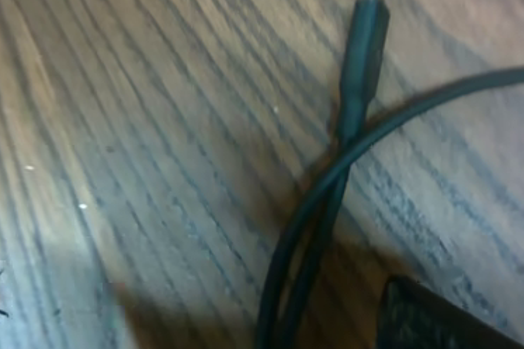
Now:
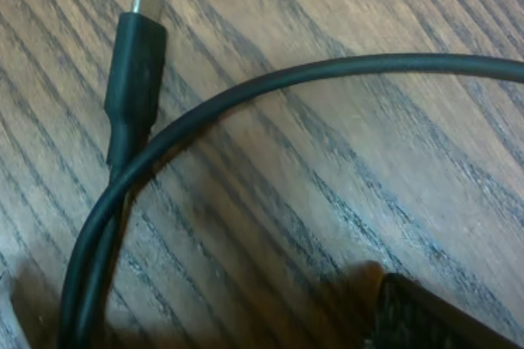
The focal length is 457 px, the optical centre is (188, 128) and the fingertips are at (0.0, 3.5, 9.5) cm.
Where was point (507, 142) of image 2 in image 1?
out of view
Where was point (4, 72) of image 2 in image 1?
[142, 53]
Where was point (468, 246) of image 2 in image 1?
out of view
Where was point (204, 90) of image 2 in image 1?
[325, 79]
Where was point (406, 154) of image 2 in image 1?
[518, 148]
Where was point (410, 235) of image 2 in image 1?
[518, 224]
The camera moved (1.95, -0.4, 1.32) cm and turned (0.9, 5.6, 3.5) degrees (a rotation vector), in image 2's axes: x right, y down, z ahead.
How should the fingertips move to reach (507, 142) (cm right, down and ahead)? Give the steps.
Same point in image 1: out of view, so can't triangulate
Depth ~ 10.3 cm
Right of the camera = (x - centre x) * depth / focal length = (507 - 188) * 10.3 / 457 = 7.2 cm
Down from the camera = (y - centre y) * depth / focal length = (142 - 128) * 10.3 / 457 = 0.3 cm
From the fingertips = (right, down, depth) - fingertips = (7.2, 0.3, 10.3) - (0.0, 3.5, 9.5) = (7.2, -3.2, 0.8) cm
Would the fingertips close on that exact spot? no
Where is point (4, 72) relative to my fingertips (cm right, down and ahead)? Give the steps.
Same point in image 1: (142, 53)
Lens distortion: small
With the camera's turn undone = (142, 53) rotated by (-0.9, -5.6, -3.5) degrees = (92, 64)
Shift in x = 92 - 4 = 88 px
Pixels from centre = 92 - 188 = -96 px
Depth = (focal length * move right - pixels from centre * move ahead) / shift = (457 * 1.95 - (-96) * 1.32) / 88 = (891.15 - (-126.72)) / 88 = 1017.87 / 88 = 11.6 cm
Right of the camera = (x - centre x) * depth / focal length = (4 - 188) * 11.6 / 457 = -4.7 cm
Down from the camera = (y - centre y) * depth / focal length = (72 - 128) * 11.6 / 457 = -1.4 cm
From the fingertips = (right, down, depth) - fingertips = (-4.7, -1.4, 11.6) - (0.0, 3.5, 9.5) = (-4.7, -4.9, 2.1) cm
Would the fingertips close on that exact spot? no
